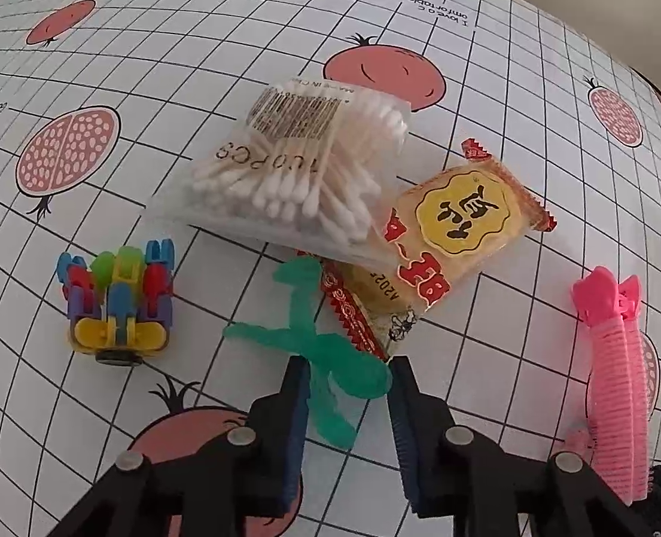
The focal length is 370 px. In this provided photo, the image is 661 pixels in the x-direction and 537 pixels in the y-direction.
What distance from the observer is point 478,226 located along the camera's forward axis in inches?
4.96

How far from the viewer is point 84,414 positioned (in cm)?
11.4

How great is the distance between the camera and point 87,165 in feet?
0.491

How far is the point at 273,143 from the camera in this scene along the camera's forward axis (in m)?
0.121

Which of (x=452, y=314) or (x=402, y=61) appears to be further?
(x=402, y=61)

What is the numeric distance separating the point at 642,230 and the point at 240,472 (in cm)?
25.0

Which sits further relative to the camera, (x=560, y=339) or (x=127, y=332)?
(x=560, y=339)

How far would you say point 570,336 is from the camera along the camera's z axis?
0.467 feet

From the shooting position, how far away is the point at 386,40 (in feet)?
0.644

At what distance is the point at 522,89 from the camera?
0.643 ft

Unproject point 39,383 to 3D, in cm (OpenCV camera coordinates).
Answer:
(-12.5, 4.8, 11.4)

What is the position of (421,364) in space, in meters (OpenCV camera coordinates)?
(0.034, 0.036, 0.133)

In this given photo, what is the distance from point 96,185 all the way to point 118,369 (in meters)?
0.088

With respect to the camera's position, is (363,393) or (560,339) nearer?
(363,393)

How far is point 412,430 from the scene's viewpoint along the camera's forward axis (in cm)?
8.2

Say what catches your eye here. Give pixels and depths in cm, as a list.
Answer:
- colourful block toy (119,302): 9.6 cm
- yellow snack packet (451,237): 12.4 cm

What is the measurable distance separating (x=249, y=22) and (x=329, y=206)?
6.65 inches

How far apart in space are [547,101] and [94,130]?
0.275m
